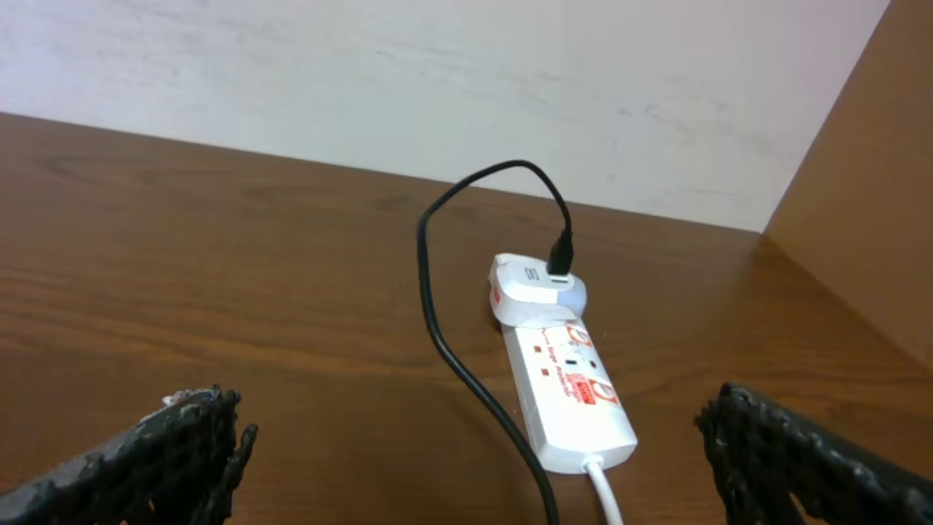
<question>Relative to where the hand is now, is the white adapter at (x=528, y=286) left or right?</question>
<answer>Right, judging by the image.</answer>
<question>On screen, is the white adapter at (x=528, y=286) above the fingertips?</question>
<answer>Yes.</answer>
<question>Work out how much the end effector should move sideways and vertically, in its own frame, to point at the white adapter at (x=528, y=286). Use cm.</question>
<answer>It's 4.7cm to the right and 9.2cm down.</answer>
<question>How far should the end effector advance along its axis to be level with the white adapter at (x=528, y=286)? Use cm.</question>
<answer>About 23.9cm along the axis.</answer>
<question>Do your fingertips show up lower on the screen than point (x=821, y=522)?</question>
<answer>No.</answer>
